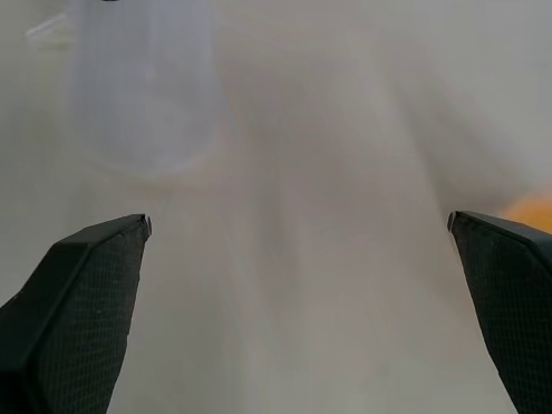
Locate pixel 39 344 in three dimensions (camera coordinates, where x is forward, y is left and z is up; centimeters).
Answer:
(5.8, 3.1, -1.8)

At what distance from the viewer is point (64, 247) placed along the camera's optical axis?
7.3cm

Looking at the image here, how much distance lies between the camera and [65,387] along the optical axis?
0.064 meters

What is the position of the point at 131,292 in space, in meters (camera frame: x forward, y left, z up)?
(0.093, 0.030, -0.018)

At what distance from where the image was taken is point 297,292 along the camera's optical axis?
0.675 ft

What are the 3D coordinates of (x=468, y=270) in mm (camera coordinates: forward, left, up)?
(94, -42, -14)

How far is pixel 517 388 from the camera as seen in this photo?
0.242ft

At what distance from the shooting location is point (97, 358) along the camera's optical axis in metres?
0.074

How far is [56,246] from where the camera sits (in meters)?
0.074

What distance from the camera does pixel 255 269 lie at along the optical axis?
21.0 centimetres

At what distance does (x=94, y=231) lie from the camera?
8.4cm

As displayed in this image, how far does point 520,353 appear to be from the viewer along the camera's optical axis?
7.3 cm
